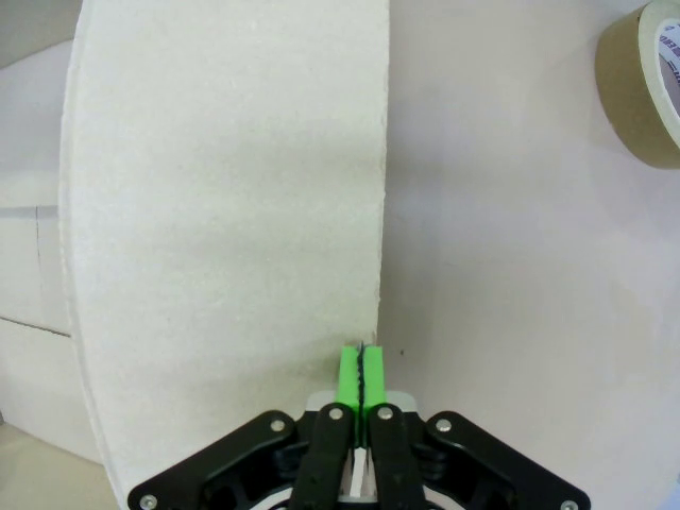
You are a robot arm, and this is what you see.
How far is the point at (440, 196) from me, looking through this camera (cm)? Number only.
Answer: 20.2
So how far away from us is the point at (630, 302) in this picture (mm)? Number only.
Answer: 205
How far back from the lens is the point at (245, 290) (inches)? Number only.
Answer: 5.0
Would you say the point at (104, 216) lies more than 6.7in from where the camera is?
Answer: no
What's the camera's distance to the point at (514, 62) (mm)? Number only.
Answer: 185
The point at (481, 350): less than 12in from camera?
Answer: yes
